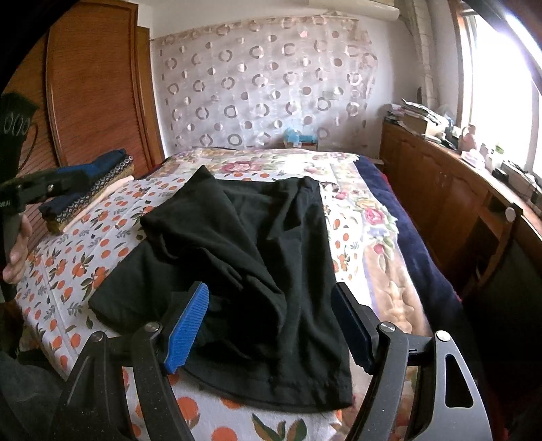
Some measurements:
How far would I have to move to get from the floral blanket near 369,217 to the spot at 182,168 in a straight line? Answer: Approximately 112cm
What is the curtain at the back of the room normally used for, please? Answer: Blocking light and giving privacy
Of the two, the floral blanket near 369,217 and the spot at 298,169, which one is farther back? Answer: The spot at 298,169
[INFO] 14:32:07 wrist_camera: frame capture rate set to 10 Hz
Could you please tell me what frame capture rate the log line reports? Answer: The log line reports a frame capture rate of 10 Hz.
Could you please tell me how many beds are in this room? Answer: One bed
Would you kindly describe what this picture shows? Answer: A dark garment is spread out on a bed with a floral sheet, in a room with wooden furniture and a patterned curtain, with black gripper fingers in the foreground.
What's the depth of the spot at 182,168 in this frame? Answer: Approximately 122cm
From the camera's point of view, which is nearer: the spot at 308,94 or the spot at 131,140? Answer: The spot at 131,140
